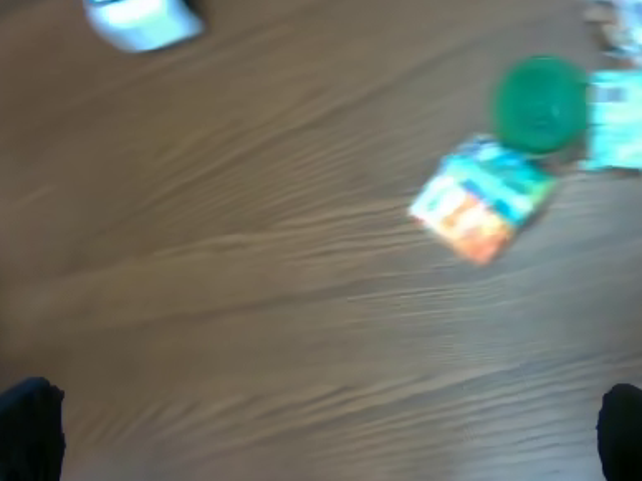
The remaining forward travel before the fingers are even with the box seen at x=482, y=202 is 12.7 inches.
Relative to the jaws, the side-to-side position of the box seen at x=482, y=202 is 4.3 inches right.
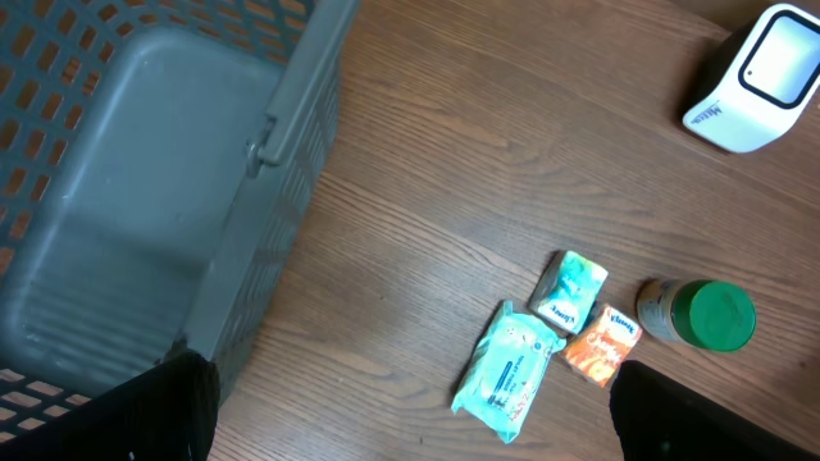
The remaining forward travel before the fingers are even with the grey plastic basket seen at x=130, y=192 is 12.5 inches.
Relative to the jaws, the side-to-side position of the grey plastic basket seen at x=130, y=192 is 11.1 inches left.
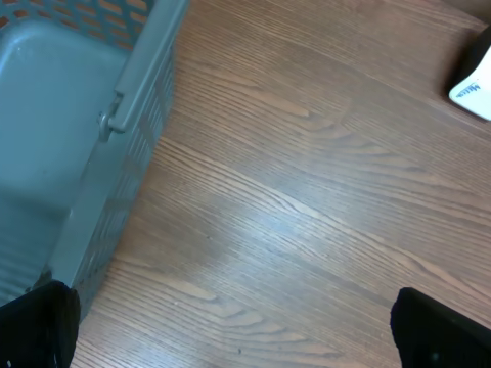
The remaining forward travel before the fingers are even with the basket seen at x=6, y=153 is 12.9 inches.
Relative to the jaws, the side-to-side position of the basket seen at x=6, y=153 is 11.5 inches left.
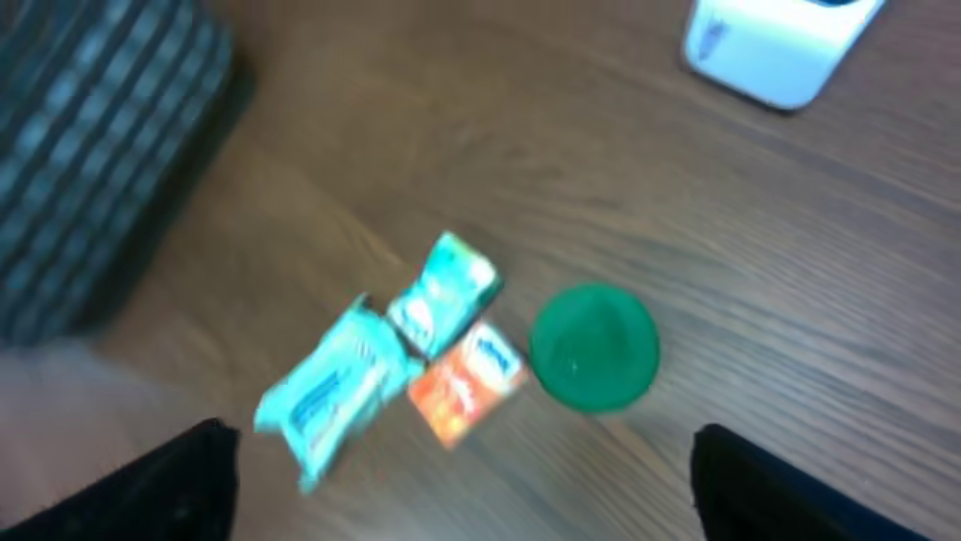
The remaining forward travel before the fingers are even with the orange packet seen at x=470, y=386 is 7.2 inches.
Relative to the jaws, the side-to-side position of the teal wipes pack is 4.2 inches left.
